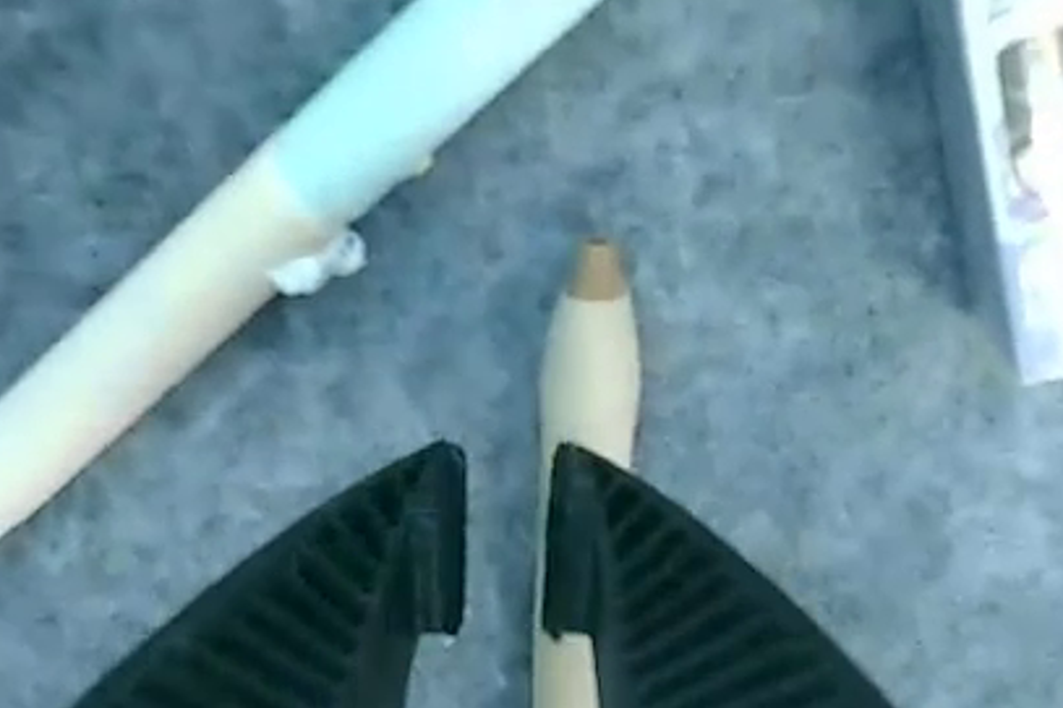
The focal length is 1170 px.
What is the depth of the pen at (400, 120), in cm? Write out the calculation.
Real span: about 1.2 cm
Edges: (346, 65), (433, 155)
Span in the image = sqrt((433 - 346)^2 + (155 - 65)^2) = 125 px
Depth = focal length * real span / span in the image = 1170 * 1.2 / 125 = 11.2 cm
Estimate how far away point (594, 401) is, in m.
0.133
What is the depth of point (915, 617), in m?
0.150
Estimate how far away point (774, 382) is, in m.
0.137
